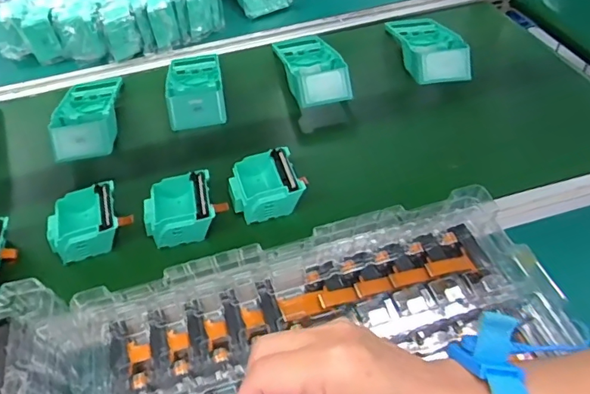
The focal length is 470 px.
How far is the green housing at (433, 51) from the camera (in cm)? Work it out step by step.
Opposite edges: (386, 23), (470, 79)
Actual span ≈ 16.3 cm
Span in the image = √((470 - 386)² + (79 - 23)²) = 101 px
Depth = focal length · actual span / span in the image = 470 · 16.3 / 101 = 75.9 cm
